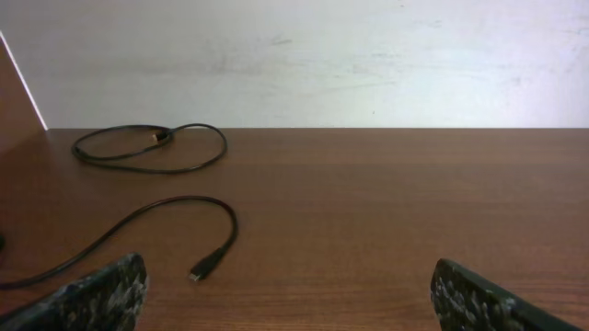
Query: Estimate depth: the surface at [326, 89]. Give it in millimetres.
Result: 586 millimetres.
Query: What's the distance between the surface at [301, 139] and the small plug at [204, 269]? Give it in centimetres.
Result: 33.2 centimetres.
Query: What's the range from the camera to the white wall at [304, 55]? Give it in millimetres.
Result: 557 millimetres.
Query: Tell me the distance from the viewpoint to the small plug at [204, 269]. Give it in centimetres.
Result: 30.6 centimetres.
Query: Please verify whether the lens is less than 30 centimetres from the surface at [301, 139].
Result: No.
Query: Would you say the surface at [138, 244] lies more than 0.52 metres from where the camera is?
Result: No.
